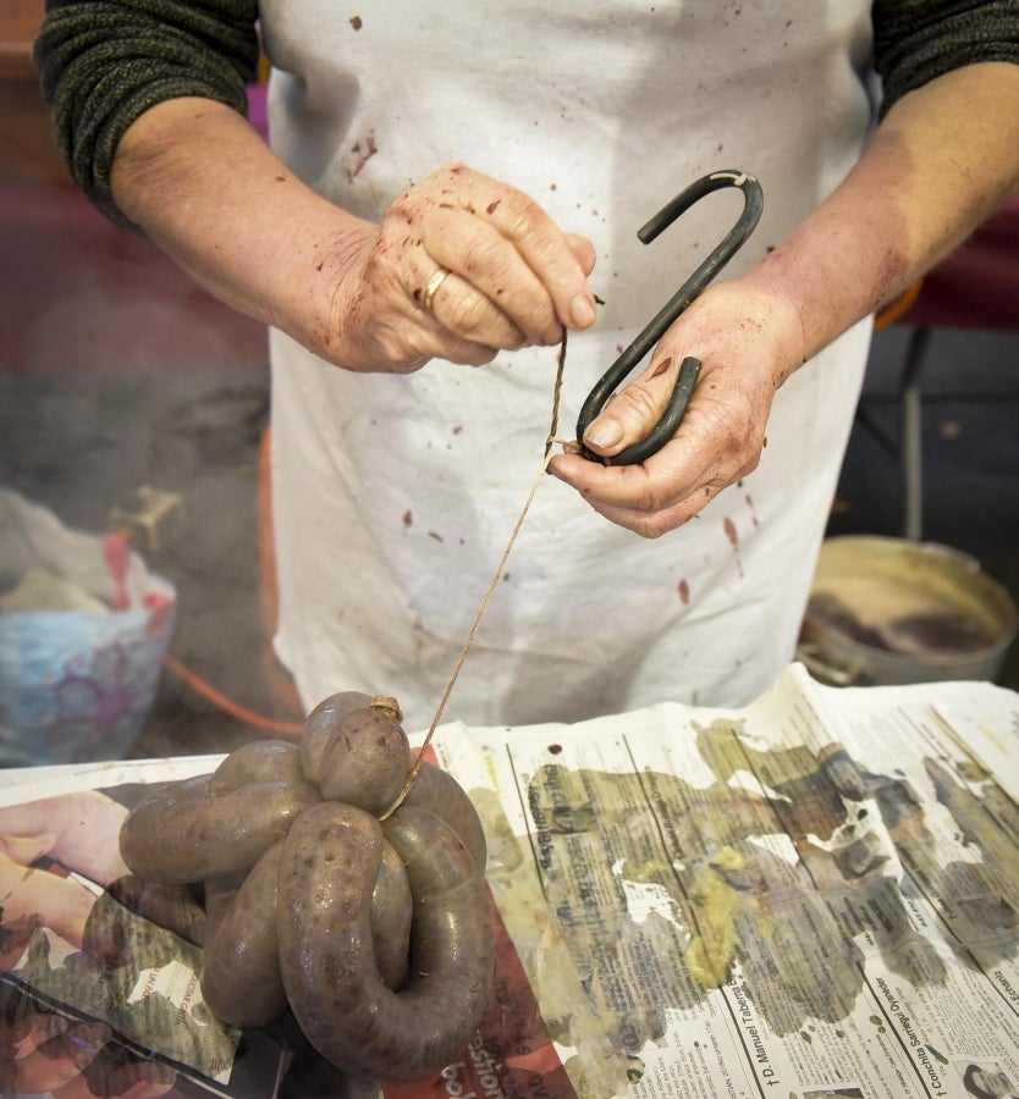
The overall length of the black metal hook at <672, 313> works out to 20.6 centimetres.
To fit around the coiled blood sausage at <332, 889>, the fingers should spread 23.5 centimetres.
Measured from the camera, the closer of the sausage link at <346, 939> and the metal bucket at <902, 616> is the sausage link.
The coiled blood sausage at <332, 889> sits 90.8 centimetres from the camera.
